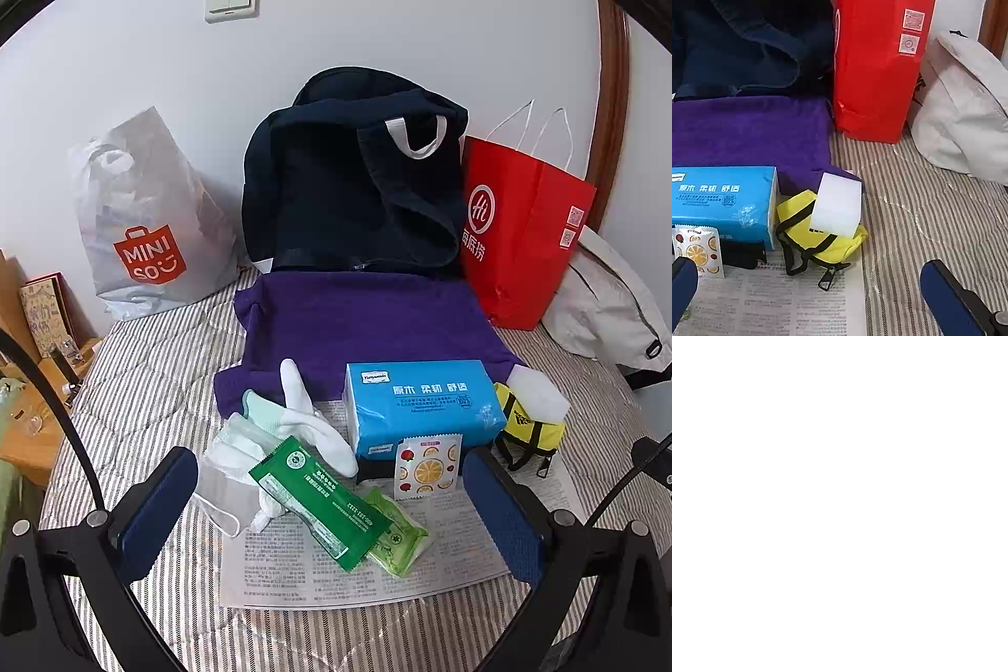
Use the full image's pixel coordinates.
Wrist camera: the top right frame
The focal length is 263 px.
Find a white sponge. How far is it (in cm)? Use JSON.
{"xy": [838, 204], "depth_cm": 28.7}
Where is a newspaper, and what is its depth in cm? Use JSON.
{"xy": [778, 316], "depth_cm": 24.9}
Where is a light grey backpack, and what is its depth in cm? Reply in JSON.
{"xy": [979, 112], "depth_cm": 29.0}
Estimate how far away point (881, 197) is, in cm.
36.2
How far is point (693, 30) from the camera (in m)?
0.448
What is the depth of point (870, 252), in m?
0.304
